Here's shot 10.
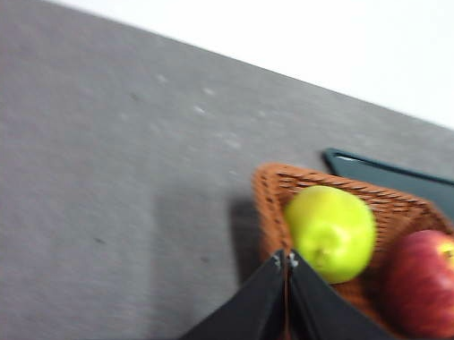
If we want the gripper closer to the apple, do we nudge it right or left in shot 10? right
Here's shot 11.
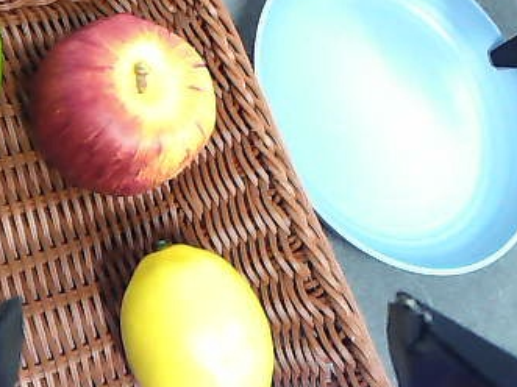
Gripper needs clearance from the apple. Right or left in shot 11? right
